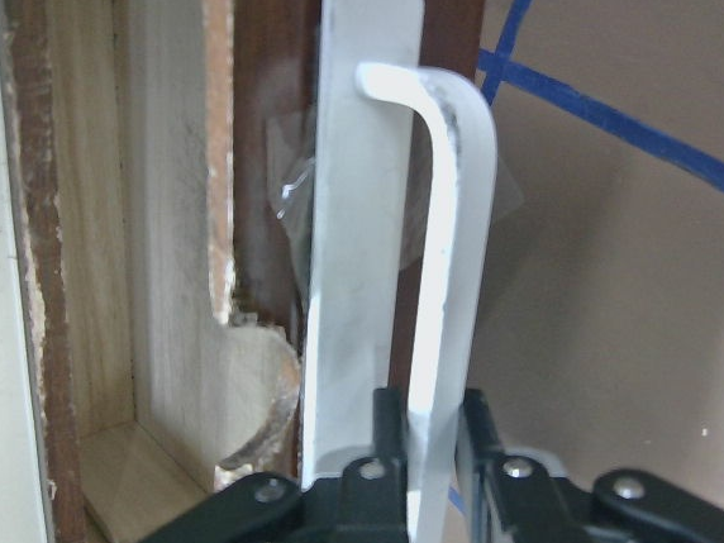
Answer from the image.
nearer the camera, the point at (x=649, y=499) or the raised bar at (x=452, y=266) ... the point at (x=649, y=499)
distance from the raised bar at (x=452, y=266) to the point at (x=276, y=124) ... 4.6 cm
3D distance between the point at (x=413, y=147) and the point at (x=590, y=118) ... 15.7 cm
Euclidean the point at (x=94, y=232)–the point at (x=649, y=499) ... 33.3 cm
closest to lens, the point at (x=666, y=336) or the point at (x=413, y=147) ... the point at (x=413, y=147)
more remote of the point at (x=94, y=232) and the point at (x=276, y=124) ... the point at (x=94, y=232)
